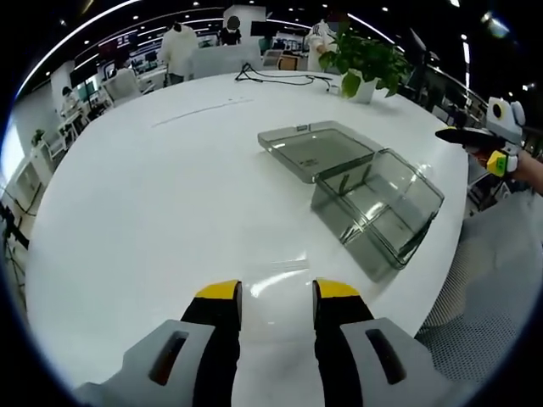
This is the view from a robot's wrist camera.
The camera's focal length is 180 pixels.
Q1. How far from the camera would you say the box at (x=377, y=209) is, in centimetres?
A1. around 20.6 centimetres

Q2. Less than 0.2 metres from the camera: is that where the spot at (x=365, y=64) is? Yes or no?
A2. no

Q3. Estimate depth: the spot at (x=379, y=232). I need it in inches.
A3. around 7.2 inches

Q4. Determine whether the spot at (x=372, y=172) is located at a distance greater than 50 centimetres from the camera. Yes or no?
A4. no

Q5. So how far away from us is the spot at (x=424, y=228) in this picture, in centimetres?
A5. around 13.7 centimetres

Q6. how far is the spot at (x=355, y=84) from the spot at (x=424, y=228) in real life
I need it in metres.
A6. around 0.577 metres

